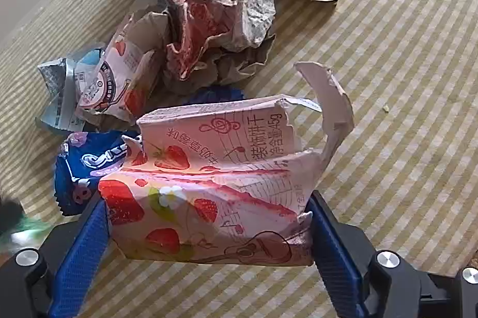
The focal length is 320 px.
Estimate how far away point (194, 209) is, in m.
0.10
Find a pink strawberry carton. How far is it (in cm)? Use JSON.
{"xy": [216, 183], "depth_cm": 10.5}
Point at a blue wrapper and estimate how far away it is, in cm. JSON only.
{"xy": [90, 155], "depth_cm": 14.0}
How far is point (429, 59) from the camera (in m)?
0.16
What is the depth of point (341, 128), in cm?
10.4
